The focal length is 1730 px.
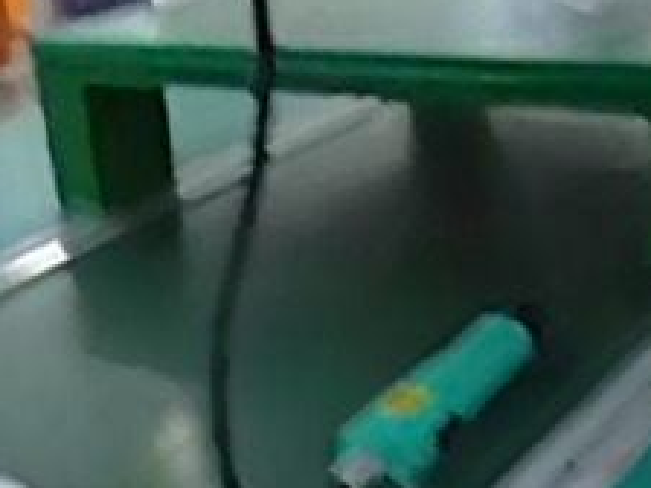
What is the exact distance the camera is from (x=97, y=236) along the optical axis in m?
1.181

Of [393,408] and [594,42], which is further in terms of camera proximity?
[594,42]

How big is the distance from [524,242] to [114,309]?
0.655 m

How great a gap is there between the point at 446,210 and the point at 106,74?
0.586 metres

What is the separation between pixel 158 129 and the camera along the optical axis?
1205mm

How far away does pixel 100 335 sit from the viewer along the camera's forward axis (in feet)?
3.811

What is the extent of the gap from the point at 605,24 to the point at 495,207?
0.287m

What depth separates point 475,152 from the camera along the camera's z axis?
1.607 metres

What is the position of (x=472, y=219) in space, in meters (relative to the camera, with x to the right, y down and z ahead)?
(0.139, -0.023, 1.643)

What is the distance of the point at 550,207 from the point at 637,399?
995mm

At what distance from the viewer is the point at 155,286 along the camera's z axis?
3.852 ft

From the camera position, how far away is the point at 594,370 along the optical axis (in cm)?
84.4

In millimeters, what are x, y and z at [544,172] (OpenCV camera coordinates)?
(220, -71, 1743)

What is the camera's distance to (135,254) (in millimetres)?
1168

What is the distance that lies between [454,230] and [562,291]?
0.126 m

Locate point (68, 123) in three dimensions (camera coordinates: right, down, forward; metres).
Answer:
(-0.172, -0.081, 1.164)

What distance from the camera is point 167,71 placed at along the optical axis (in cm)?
111.9

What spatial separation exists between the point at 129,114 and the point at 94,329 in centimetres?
14.7

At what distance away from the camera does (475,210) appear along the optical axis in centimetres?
164.5
